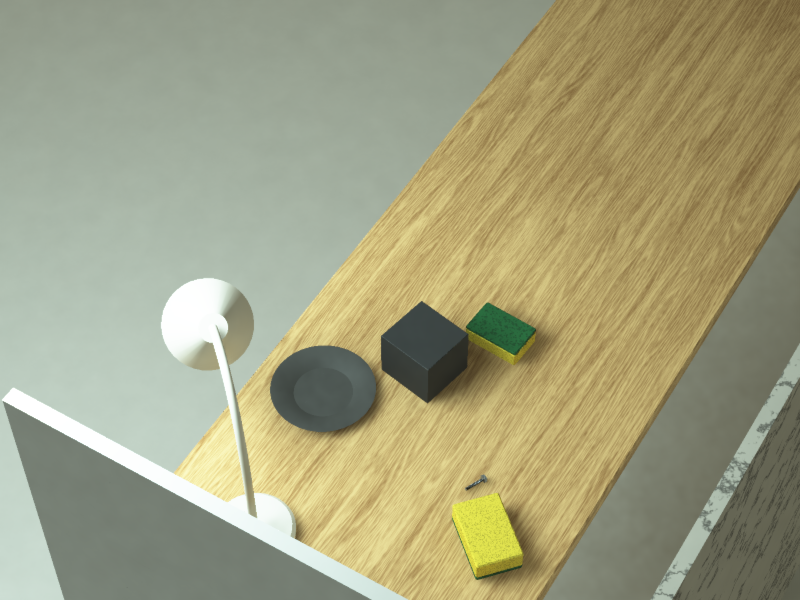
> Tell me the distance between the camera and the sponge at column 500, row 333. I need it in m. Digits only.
2.65
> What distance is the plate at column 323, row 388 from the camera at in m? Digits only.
2.62
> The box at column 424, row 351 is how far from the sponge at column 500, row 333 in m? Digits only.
0.15
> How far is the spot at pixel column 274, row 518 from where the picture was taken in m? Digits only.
2.46
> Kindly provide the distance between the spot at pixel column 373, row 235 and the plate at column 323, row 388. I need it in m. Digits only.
0.31
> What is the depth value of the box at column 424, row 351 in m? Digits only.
2.56
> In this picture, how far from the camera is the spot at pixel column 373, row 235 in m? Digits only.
2.81
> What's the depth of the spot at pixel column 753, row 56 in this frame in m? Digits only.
3.06
